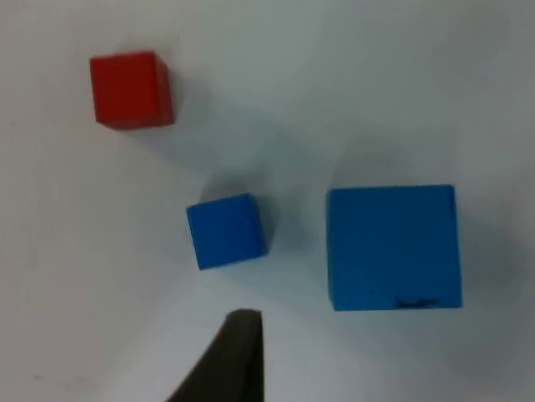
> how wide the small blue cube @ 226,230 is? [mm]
31
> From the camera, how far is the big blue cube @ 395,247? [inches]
9.4
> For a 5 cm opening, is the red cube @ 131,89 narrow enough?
yes
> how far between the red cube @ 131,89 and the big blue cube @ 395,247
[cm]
13.4
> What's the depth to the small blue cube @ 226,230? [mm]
261
